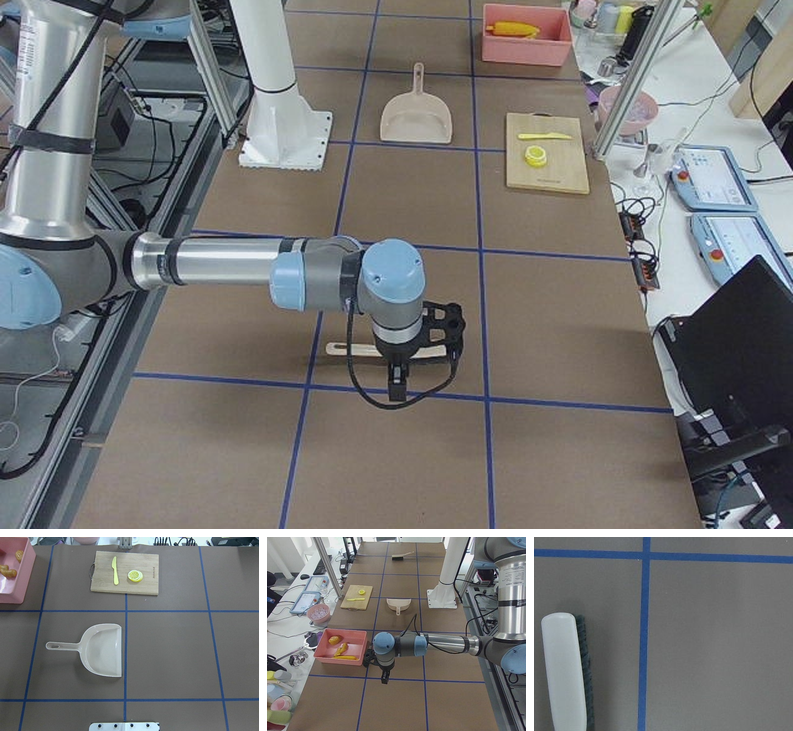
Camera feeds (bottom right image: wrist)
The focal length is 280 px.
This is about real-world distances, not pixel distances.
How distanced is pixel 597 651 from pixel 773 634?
0.233 m

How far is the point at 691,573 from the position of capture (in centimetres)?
37.0

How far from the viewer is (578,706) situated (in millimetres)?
313

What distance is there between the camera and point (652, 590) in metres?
0.369

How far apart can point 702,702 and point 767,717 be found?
0.088 meters

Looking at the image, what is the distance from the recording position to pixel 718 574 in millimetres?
371

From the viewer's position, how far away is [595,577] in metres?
0.368

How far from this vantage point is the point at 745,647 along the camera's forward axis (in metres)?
0.370

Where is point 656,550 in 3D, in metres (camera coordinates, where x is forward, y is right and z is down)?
(0.369, -0.009, -0.111)

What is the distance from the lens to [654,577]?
14.54 inches

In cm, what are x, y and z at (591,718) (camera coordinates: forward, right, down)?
(35.9, -9.2, 10.8)

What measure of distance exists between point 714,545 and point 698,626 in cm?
11.0

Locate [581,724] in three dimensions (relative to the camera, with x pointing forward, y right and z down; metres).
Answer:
(0.313, -0.091, 0.101)

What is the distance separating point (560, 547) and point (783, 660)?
328 millimetres

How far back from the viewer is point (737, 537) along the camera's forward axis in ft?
1.222

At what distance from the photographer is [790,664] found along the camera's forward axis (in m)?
0.371

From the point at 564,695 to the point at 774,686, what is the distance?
0.263m

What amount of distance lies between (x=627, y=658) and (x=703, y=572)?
0.500ft
